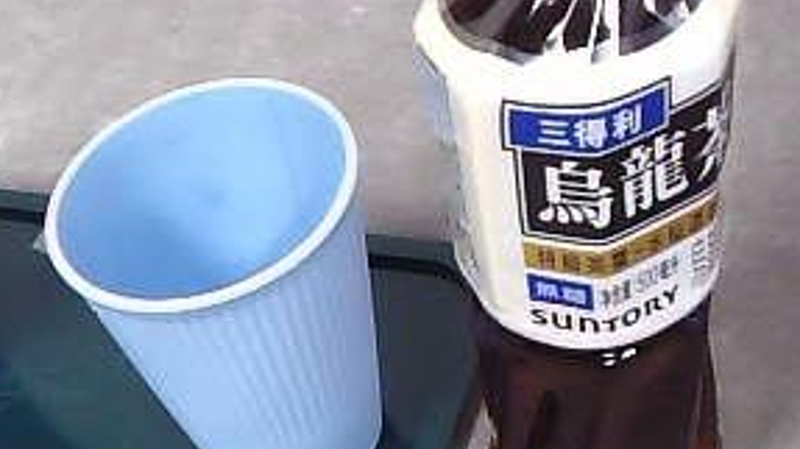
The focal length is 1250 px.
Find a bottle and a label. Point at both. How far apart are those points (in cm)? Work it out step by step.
Bottle: at (578, 26), depth: about 22.4 cm
Label: at (589, 160), depth: about 23.6 cm
Difference across the image: about 2.2 cm
Depth difference = 23.6 - 22.4 = 1.2 cm
Total distance = sqrt(difference across the image^2 + depth difference^2) = sqrt(2.2^2 + 1.2^2) = 2.5 cm
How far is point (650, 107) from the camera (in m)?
0.229
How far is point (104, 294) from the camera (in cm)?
30.6
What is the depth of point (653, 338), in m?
0.277
